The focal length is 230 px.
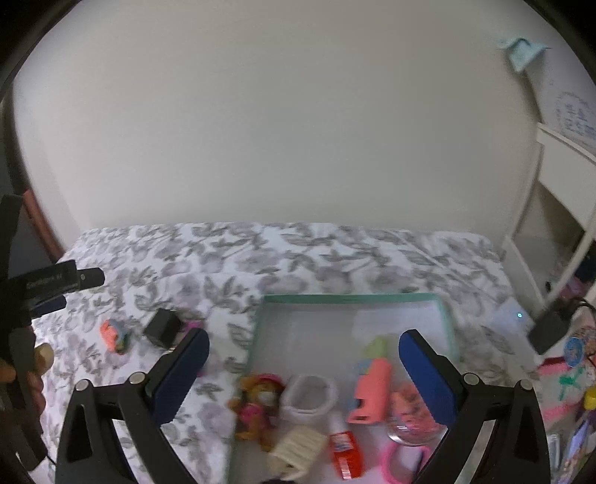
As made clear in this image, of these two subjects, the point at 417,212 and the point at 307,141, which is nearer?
the point at 307,141

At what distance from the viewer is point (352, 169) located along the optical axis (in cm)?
36.4

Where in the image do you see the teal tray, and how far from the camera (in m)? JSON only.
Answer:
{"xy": [358, 297], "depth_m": 0.270}

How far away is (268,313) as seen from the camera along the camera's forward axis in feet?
0.948

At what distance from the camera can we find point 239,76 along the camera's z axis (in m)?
0.282

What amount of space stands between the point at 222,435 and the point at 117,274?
0.406 meters

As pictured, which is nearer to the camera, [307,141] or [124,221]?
[307,141]

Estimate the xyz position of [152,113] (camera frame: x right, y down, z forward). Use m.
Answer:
(-0.319, -0.317, 0.331)

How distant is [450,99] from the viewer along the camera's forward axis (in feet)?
0.796

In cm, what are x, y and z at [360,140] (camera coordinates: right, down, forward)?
(9.6, -20.0, 33.0)

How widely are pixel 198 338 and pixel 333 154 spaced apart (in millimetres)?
354

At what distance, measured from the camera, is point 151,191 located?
1.505 ft

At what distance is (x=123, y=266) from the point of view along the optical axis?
39.7 centimetres

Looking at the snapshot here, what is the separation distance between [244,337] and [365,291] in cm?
17.1

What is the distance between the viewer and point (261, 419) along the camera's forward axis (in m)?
0.169

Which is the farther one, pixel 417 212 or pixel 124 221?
pixel 124 221

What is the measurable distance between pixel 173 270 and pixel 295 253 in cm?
22.8

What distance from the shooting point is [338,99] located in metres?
0.292
